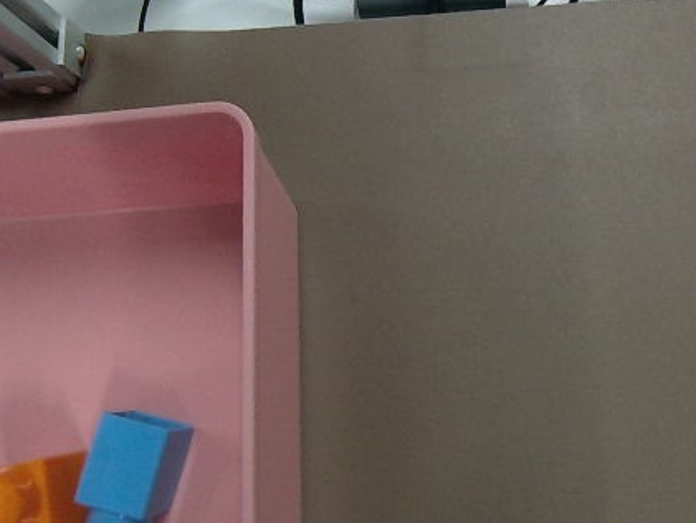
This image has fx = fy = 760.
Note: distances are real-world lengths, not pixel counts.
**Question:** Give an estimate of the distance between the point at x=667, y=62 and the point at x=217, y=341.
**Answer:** 25.7 cm.

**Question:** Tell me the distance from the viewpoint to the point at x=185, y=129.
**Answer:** 29.7 cm.

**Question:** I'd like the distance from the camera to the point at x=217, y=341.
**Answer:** 37.2 cm.

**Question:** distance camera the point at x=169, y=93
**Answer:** 40.2 cm.

